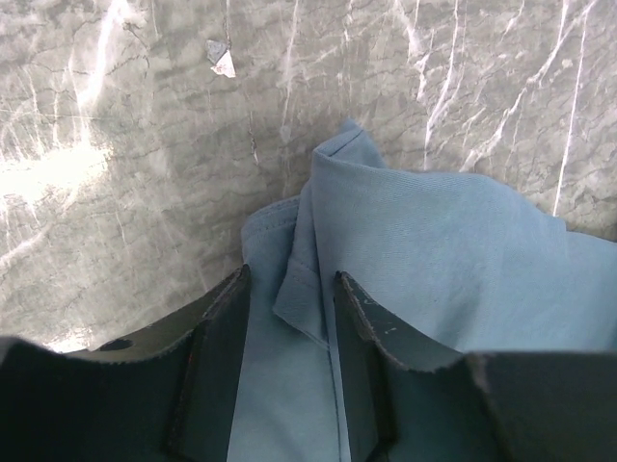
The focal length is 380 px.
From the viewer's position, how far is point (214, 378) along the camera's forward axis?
0.092 meters

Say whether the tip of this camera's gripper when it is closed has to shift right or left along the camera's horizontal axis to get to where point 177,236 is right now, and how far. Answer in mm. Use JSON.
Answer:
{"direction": "left", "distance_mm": 47}

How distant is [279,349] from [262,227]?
5.3cm

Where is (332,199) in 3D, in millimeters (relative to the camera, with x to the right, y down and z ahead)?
(9, -13, 142)

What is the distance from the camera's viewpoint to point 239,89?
15.5 cm

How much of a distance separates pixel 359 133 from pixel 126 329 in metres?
0.124

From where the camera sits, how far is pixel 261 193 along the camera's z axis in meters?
0.165

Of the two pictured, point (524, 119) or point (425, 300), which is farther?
point (524, 119)

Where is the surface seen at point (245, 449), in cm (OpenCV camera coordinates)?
(-2.7, 9.5, 16.5)

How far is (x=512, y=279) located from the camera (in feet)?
0.631

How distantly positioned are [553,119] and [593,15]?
6.6cm

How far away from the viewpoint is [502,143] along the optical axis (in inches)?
8.33

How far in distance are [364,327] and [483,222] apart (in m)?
0.110

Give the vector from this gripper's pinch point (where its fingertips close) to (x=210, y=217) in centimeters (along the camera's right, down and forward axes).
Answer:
(-3.4, -2.5, 0.9)

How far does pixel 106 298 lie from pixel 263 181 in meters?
0.079

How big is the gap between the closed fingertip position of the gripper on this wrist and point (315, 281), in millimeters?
10

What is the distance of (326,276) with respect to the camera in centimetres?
15.2

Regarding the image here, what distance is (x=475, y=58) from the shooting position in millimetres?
196

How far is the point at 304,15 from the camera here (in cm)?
16.0

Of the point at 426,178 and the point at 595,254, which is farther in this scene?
the point at 595,254

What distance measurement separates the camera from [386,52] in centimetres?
17.7

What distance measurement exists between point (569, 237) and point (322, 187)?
163mm

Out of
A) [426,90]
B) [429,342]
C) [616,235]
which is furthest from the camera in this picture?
[616,235]

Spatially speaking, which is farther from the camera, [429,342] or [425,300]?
[425,300]

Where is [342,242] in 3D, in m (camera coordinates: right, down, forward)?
(0.014, 0.003, 0.147)

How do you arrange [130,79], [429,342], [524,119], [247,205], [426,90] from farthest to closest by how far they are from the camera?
[524,119], [426,90], [247,205], [130,79], [429,342]

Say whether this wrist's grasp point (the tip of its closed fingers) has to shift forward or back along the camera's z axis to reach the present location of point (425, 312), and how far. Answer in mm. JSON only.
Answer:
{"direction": "forward", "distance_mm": 20}
